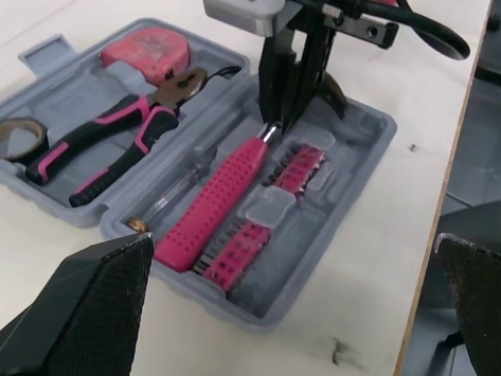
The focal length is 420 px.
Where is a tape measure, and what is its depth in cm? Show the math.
Pixel: (148, 45)
Endpoints: (117, 40), (188, 67)
Apparent size = sqrt((188 - 117)^2 + (67 - 40)^2) = 76 px
Actual size: about 6.3 cm
Distance = focal length * actual size / apparent size = 420 * 6.3 / 76 = 34.8 cm
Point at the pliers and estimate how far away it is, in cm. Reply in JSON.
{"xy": [140, 146], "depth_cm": 28.0}
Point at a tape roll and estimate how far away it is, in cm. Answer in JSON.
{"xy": [14, 135], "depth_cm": 28.5}
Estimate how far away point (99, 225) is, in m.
0.240
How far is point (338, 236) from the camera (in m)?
0.265
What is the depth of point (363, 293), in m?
0.244
